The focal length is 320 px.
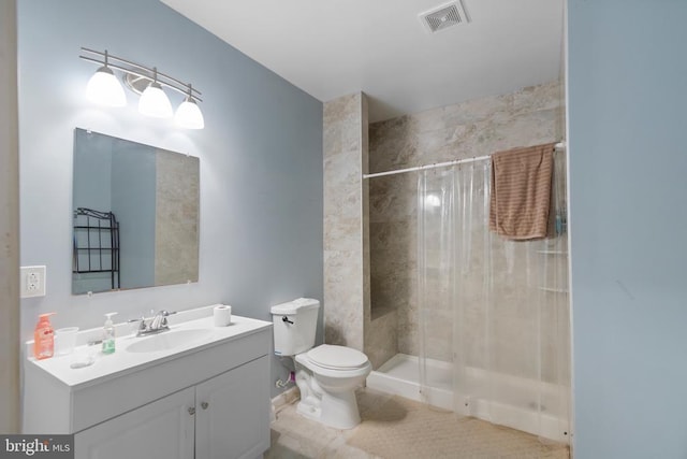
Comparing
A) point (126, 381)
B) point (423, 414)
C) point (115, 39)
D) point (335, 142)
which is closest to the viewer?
point (126, 381)

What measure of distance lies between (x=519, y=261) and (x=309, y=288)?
5.19 feet

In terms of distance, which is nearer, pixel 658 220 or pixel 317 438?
pixel 658 220

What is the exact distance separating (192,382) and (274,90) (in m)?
1.97

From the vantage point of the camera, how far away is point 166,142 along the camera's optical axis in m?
1.69

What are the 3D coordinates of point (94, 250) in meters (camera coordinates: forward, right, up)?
(1.41, -1.11, -0.10)

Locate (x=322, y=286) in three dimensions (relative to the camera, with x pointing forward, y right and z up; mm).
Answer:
(2793, -185, -503)

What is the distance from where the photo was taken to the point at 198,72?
1854mm

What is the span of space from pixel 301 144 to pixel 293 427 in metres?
2.07

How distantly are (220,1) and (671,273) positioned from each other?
2.40 metres

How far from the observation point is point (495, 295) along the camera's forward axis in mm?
2213

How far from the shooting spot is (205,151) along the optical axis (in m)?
1.87

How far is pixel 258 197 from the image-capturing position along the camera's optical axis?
2199 mm

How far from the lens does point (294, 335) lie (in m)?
2.25

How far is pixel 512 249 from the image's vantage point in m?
2.17

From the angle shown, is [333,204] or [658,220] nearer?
[658,220]

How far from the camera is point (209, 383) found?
142 cm

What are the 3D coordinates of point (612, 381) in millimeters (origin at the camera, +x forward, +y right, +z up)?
(1285, 1095, -616)

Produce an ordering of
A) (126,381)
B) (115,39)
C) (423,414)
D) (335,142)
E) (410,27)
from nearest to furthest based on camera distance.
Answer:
(126,381) → (115,39) → (410,27) → (423,414) → (335,142)

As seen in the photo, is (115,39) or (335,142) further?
(335,142)

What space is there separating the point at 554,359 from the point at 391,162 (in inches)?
85.1

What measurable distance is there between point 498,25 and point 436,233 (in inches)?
54.7

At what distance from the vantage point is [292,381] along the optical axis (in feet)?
7.98
